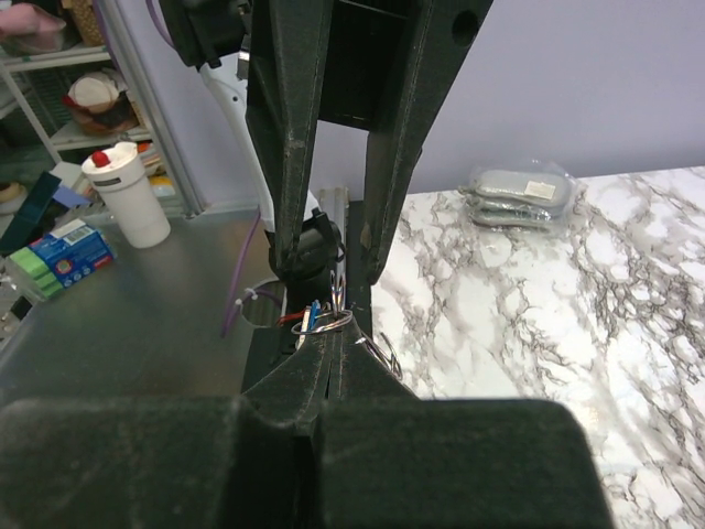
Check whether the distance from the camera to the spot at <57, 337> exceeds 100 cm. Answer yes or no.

no

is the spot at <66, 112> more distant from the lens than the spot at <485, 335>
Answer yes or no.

yes

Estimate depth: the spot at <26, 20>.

approximately 178.1 cm

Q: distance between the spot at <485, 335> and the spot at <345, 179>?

approximately 42.4 cm

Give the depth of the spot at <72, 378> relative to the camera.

approximately 57.1 cm

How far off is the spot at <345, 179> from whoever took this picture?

approximately 83.3 cm

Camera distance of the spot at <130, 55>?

approximately 65.3 cm

